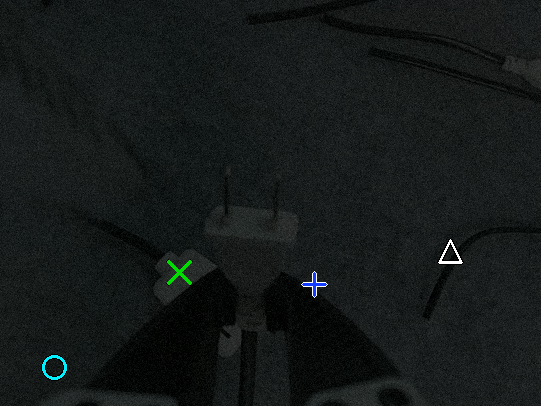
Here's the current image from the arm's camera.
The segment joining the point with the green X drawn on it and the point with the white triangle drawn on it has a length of 14.7 cm.
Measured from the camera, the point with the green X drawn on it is 17.8 cm away.
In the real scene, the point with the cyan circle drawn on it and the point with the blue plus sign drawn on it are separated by 12.9 cm, point to point.
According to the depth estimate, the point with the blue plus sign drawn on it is 20.0 cm from the camera.
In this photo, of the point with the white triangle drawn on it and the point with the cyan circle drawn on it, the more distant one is the point with the white triangle drawn on it.
